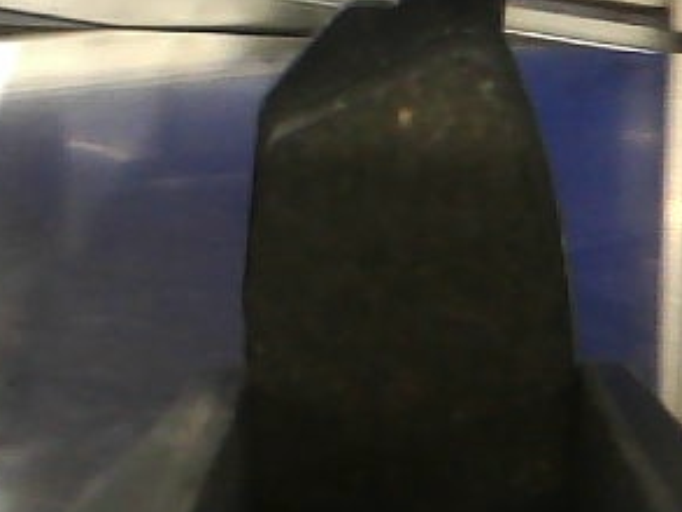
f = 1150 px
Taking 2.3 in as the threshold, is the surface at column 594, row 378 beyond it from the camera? yes
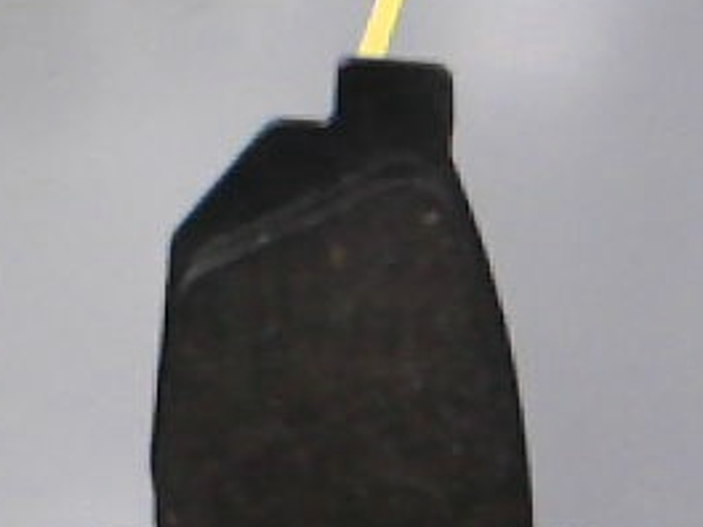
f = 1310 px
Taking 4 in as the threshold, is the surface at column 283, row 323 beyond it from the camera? yes
